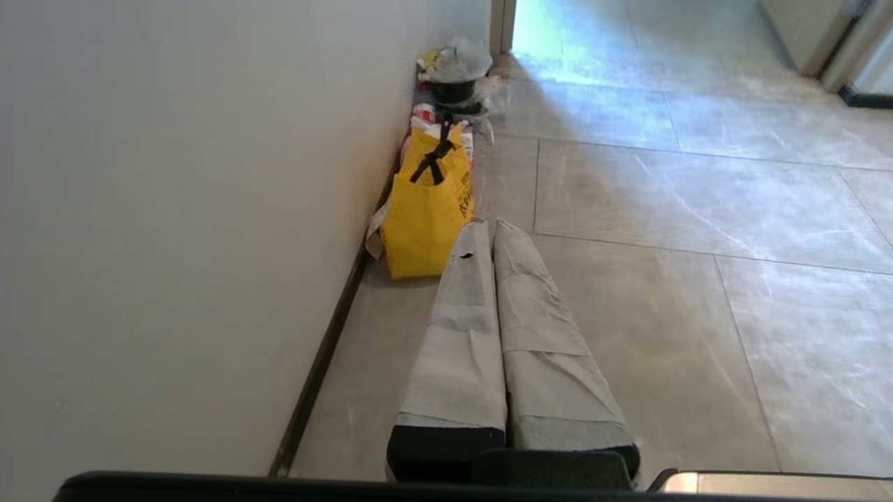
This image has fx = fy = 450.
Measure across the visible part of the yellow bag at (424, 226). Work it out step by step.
Physical size ≈ 29.1 cm
Edges: (412, 276), (448, 138)
Apparent size = √((448 − 412)² + (276 − 138)²) = 143 px
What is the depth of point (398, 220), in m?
0.858
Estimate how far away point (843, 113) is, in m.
1.464
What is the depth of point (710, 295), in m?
0.956
